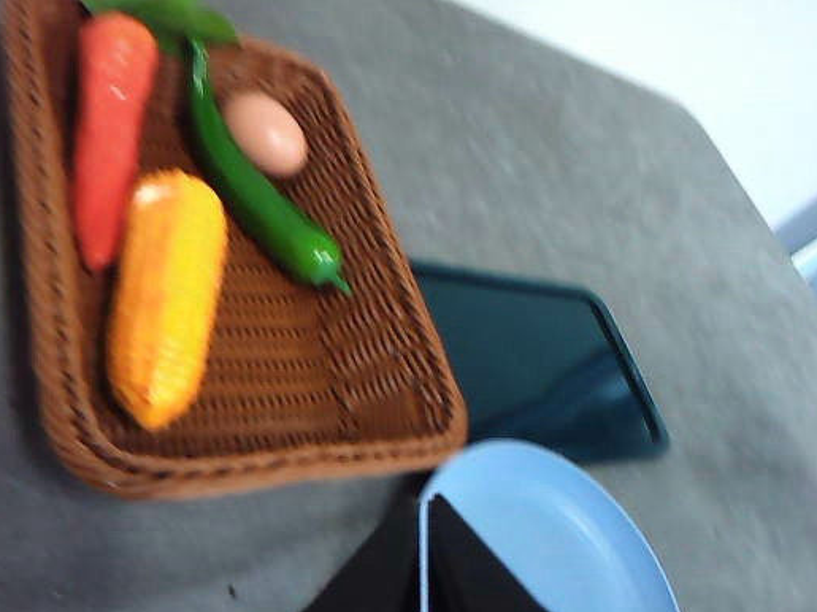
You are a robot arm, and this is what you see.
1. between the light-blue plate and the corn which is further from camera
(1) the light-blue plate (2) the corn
1
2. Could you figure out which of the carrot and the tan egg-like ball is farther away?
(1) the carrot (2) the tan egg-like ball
2
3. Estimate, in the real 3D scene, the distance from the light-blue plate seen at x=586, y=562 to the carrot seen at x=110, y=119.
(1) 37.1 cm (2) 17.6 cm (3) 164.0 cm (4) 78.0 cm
1
